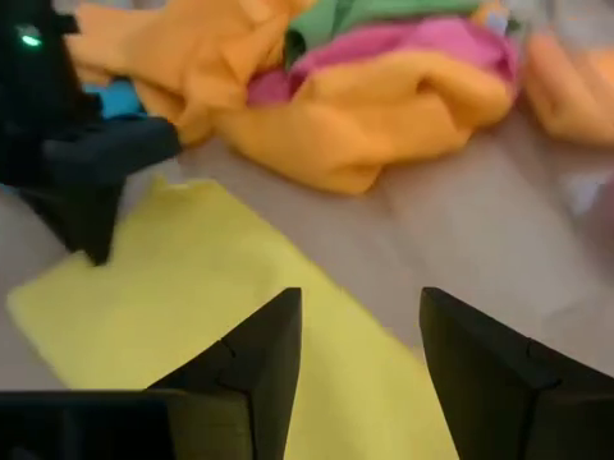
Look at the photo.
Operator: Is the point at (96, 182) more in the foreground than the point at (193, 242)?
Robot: yep
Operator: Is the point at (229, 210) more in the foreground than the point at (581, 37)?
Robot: yep
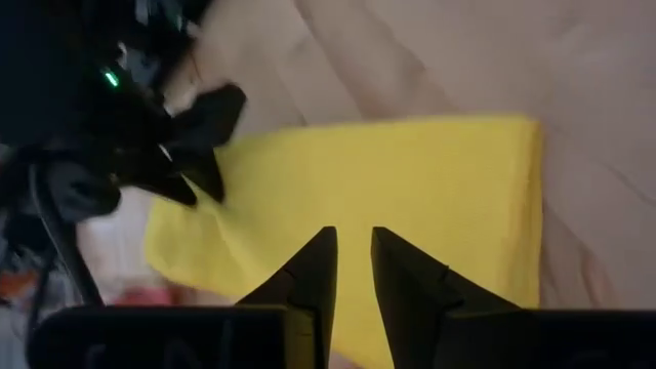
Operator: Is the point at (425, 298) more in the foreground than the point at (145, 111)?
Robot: yep
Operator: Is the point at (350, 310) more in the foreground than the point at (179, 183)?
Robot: yep
